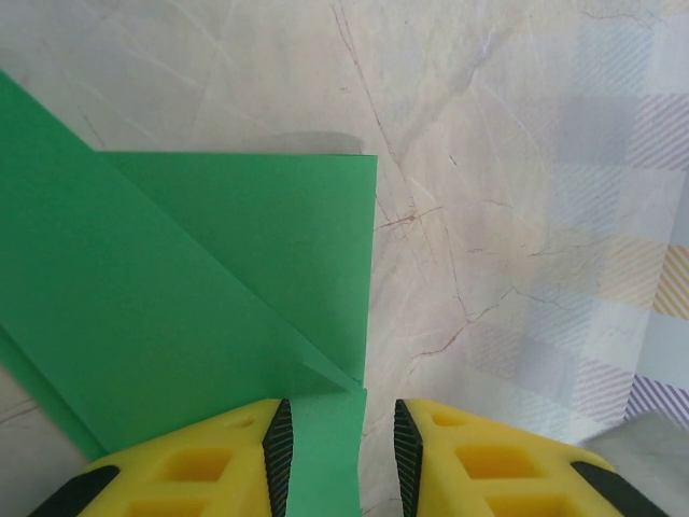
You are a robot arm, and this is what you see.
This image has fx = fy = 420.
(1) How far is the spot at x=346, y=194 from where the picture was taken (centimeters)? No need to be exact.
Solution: Close to 9 cm.
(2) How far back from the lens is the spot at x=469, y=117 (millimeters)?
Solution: Close to 124 mm.
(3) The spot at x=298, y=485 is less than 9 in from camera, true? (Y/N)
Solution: Y
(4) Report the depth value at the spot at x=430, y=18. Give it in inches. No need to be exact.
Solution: It's about 4 in away.
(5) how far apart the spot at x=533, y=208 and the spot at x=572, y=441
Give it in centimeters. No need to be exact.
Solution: Roughly 25 cm in a straight line.
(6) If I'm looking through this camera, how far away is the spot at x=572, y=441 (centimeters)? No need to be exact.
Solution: Around 33 cm.
